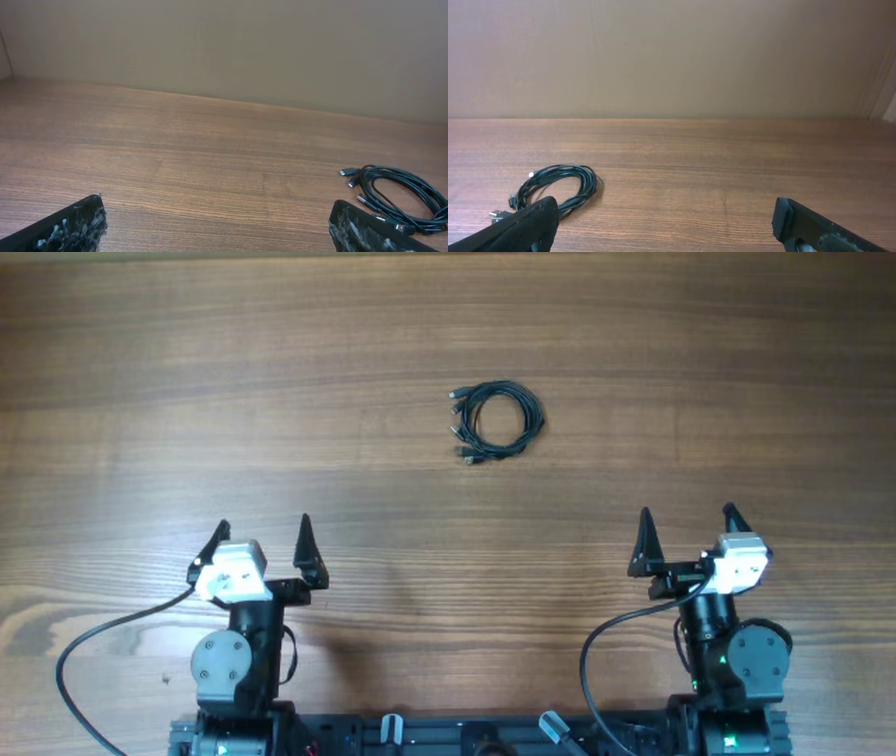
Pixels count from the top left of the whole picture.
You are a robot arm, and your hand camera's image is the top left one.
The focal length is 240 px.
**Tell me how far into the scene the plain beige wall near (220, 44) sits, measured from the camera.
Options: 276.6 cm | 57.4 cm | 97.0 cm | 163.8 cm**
57.4 cm

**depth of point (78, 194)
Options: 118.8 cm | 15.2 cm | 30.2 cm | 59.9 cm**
30.2 cm

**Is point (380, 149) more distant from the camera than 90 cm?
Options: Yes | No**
No

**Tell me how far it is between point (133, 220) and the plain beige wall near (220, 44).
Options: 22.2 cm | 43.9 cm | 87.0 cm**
43.9 cm

